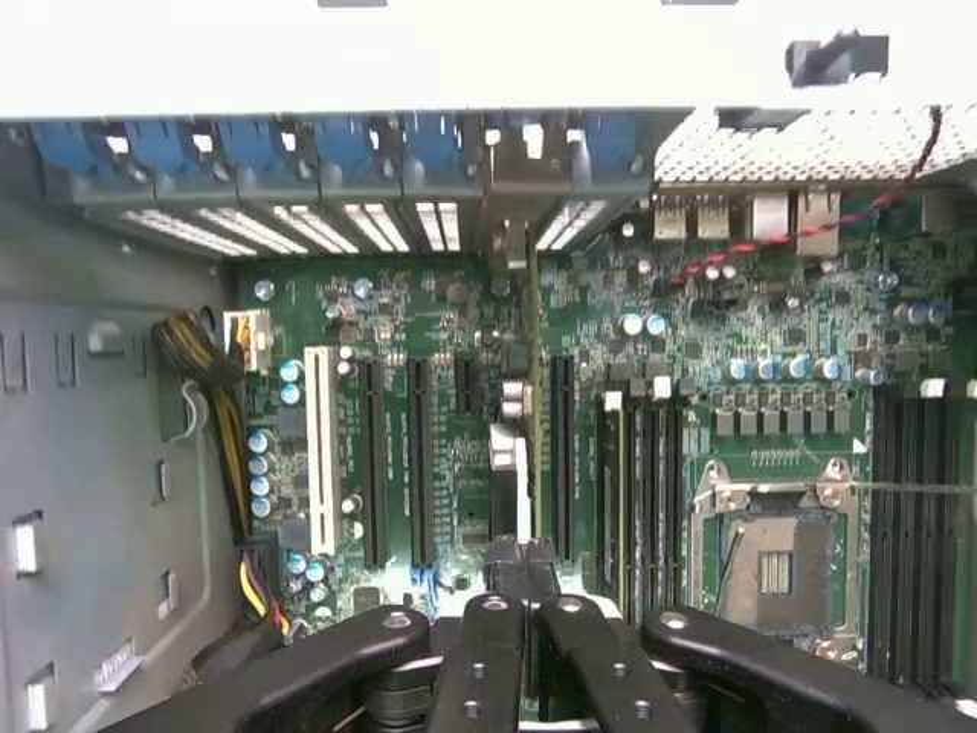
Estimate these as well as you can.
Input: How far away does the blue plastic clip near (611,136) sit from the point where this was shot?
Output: roughly 13.7 cm
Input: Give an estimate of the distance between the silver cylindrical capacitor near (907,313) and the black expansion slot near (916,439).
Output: roughly 5.6 cm
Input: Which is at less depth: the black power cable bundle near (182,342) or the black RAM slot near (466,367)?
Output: the black power cable bundle
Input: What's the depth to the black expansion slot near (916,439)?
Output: roughly 26.4 cm
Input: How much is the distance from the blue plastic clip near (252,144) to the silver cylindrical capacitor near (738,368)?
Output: roughly 20.7 cm
